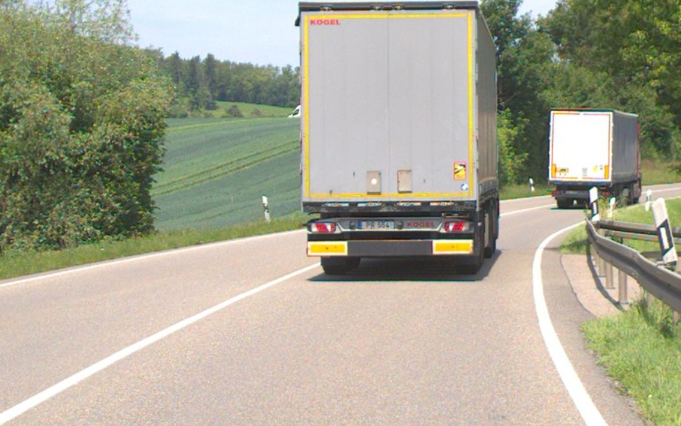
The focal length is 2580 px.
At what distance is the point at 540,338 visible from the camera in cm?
2445

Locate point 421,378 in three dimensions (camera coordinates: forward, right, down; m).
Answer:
(19.58, 0.62, 1.25)

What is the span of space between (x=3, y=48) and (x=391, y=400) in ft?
199

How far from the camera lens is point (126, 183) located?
76412mm

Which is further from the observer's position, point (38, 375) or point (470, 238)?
point (470, 238)

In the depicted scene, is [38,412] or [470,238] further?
[470,238]

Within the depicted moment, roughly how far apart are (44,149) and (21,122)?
1.32m

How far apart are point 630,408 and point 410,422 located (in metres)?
1.85

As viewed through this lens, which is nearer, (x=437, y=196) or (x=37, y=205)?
(x=437, y=196)

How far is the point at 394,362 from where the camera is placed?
21358 millimetres

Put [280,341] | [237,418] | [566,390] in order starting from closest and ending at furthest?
[237,418] → [566,390] → [280,341]

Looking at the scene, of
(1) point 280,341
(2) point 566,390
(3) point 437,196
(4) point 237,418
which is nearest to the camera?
(4) point 237,418

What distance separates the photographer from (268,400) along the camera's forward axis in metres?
17.6

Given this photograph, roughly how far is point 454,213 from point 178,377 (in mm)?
20360

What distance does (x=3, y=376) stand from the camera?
19.9m

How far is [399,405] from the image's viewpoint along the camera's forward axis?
17.3 meters

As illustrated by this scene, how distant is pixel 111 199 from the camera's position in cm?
7583

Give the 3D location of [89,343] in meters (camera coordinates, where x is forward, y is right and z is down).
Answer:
(23.70, -2.30, 1.18)

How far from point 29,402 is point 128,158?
60126mm

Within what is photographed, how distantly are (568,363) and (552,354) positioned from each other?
973 mm

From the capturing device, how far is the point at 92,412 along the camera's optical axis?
16.7 m

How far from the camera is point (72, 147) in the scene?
74.9 meters

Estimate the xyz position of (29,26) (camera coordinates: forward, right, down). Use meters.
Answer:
(75.65, -9.09, -5.43)
